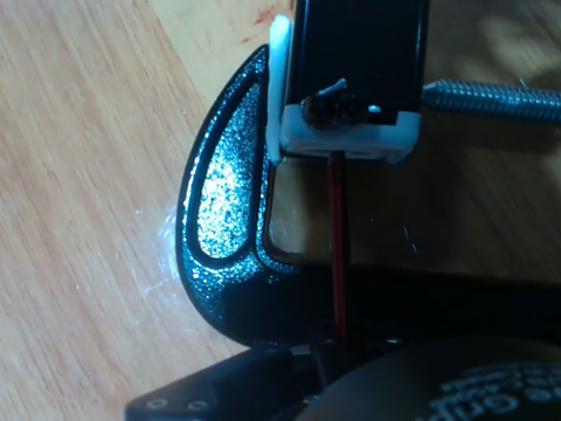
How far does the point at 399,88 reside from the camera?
0.178 metres

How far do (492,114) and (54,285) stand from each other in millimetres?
221

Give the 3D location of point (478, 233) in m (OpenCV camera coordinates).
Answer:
(0.096, 0.011, 0.262)

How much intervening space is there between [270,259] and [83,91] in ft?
0.401

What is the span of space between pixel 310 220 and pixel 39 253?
134mm

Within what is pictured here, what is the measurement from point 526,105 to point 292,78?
0.121 metres

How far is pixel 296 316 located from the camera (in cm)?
24.5

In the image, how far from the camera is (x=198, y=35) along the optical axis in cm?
25.6

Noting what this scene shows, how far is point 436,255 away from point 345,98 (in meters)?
0.118

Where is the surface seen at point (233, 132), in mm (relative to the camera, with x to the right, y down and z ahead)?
(-22, -36, 242)

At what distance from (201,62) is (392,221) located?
0.396 feet

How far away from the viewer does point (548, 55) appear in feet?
0.856

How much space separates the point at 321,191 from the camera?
0.849 ft

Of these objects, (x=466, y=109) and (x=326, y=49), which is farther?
(x=466, y=109)

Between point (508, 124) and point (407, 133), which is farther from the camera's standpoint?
point (508, 124)

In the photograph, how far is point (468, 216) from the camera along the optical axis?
0.859 feet

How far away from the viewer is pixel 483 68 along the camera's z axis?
26.0 cm

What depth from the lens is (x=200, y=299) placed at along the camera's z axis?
0.798ft

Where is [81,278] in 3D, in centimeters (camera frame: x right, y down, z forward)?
(-9.8, 3.4, 25.5)

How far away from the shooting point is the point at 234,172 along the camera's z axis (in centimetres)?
24.2

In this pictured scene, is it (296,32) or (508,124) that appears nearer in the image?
(296,32)
